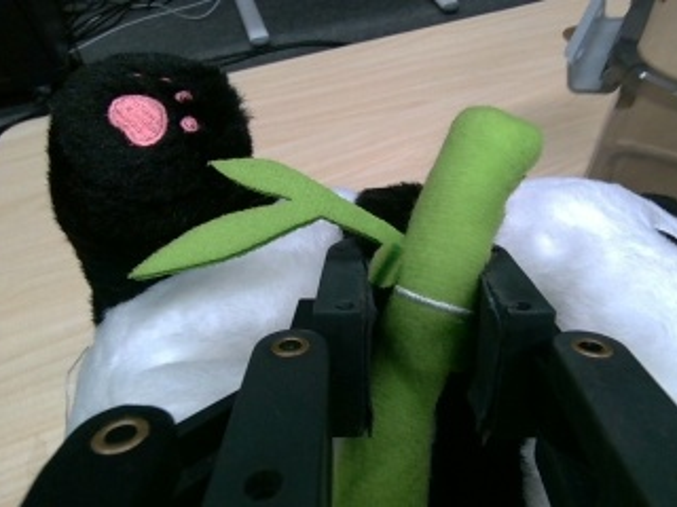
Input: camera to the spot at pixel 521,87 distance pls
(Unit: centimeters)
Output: 40 cm
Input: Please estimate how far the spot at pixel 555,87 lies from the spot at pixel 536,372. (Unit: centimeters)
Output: 40 cm
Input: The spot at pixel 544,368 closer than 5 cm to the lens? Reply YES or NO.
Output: NO
